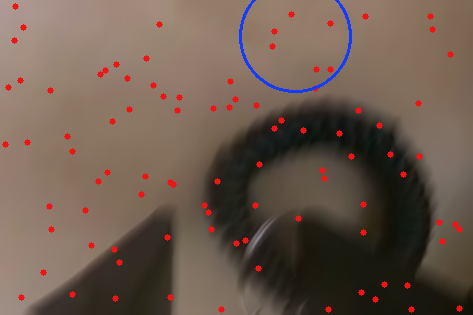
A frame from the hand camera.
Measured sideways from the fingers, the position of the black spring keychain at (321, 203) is 18 millimetres right.
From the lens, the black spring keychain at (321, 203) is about 109 millimetres away.
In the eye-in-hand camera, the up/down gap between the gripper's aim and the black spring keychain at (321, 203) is 6 millimetres up.
